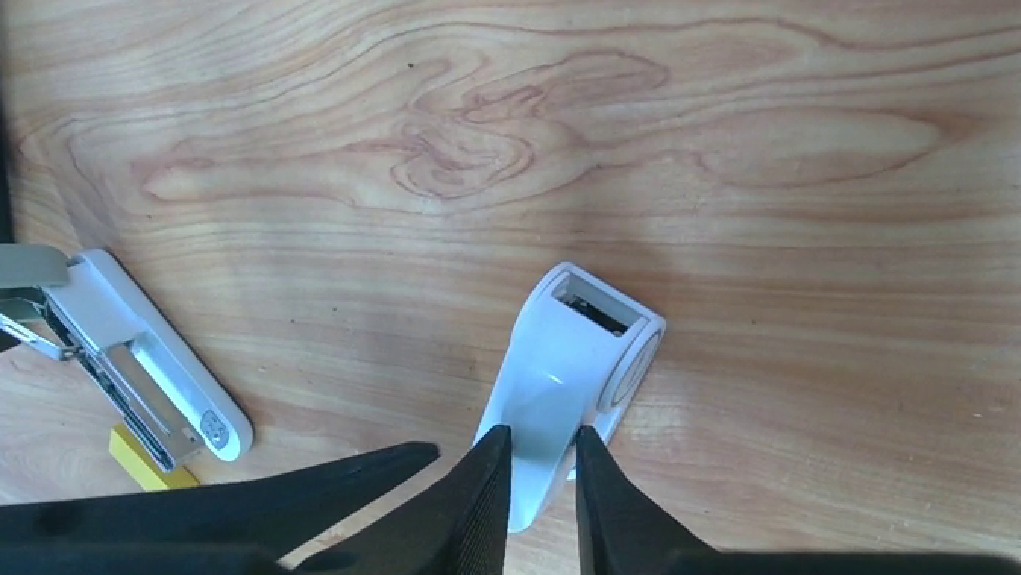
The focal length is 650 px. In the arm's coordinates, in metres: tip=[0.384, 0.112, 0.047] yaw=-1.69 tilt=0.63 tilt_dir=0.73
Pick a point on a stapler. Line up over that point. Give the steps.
Stapler: pixel (11, 287)
Spot straight below the gripper: (544, 438)
Gap right in the picture: about -0.226 m
Gap up in the picture: about -0.003 m
Picture right, in the arm's axes = (cos(yaw), sin(yaw)) = (cos(-1.69), sin(-1.69)) = (-0.119, -0.993)
Picture up, in the arm's axes = (-sin(yaw), cos(yaw)) = (0.993, -0.119)
Move = gap right * picture right + gap up * picture up = -0.226 * (-0.119, -0.993) + (-0.003) * (0.993, -0.119) = (0.024, 0.225) m
Goal = tip + move = (0.384, 0.112) + (0.024, 0.225) = (0.408, 0.337) m
Distance to move = sqrt(0.024^2 + 0.225^2) = 0.226 m
Lined up already (within 0.02 m)? 0.226 >= 0.02, so no
